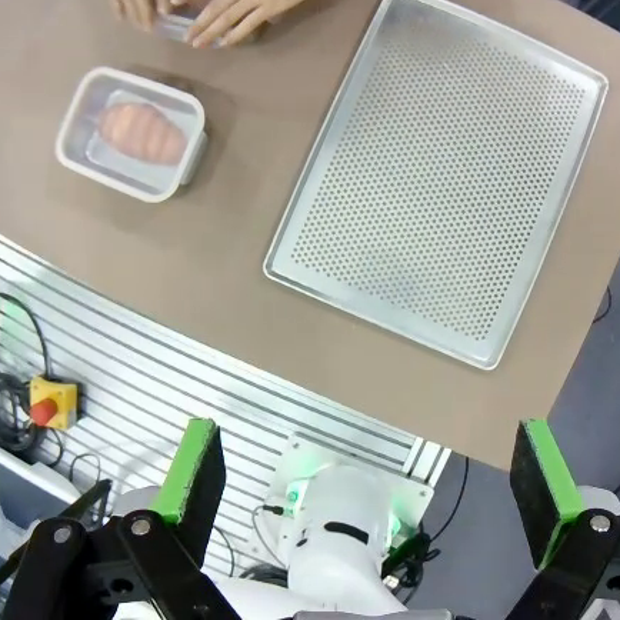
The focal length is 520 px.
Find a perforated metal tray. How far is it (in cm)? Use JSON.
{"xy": [426, 206], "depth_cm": 60.9}
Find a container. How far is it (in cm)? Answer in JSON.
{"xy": [83, 149], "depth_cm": 60.1}
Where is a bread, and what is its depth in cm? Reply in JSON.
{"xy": [137, 130], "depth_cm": 57.4}
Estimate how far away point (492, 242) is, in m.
0.609
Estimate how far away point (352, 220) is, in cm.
61.3
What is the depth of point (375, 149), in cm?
60.6
